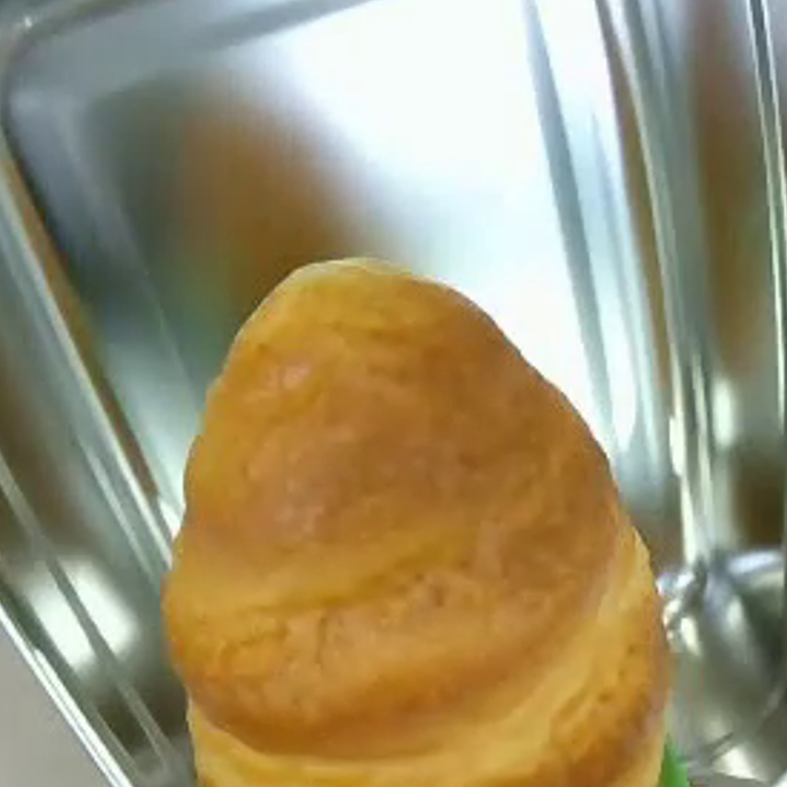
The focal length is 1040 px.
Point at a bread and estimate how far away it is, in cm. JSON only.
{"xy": [419, 648], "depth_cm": 9.0}
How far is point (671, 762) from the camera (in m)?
0.118
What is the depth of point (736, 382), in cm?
18.9
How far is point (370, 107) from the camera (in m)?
0.159
